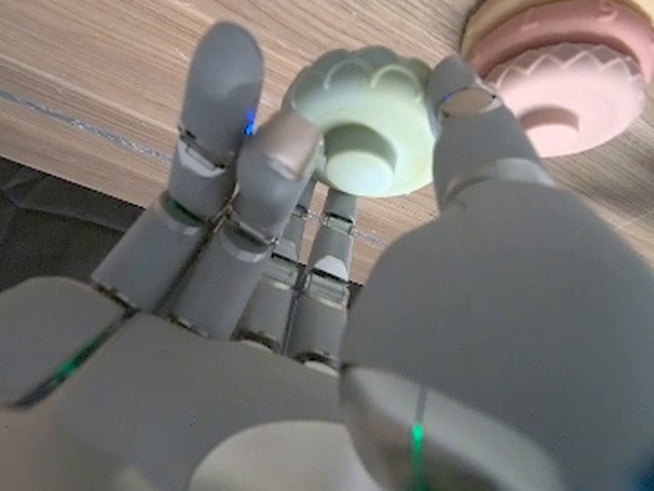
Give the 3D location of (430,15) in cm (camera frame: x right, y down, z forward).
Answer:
(5.7, -12.1, 23.5)

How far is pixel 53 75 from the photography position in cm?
36.0

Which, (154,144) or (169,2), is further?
(154,144)

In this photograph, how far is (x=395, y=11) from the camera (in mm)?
237

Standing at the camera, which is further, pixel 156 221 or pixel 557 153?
pixel 557 153

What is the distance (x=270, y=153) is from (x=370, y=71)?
0.167 ft

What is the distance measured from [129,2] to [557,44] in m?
0.258

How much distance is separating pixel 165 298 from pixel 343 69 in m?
0.081

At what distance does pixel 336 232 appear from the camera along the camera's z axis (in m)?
0.155

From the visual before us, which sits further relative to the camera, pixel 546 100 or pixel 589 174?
pixel 589 174

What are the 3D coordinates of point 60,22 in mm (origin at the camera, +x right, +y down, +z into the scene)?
(-206, -159, 294)

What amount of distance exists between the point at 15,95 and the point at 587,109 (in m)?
0.513

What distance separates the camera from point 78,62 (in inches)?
13.30

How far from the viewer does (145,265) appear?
8.6 centimetres

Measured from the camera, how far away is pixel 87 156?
527 mm

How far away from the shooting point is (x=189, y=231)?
95mm

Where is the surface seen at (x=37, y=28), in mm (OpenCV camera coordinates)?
(-233, -161, 305)

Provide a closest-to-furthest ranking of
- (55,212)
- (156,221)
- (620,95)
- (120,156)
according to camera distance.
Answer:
1. (156,221)
2. (620,95)
3. (120,156)
4. (55,212)

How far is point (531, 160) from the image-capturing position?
8.2cm

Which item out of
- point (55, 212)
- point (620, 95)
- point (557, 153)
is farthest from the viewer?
point (55, 212)

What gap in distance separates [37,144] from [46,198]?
0.133 metres

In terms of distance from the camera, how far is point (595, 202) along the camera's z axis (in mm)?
387
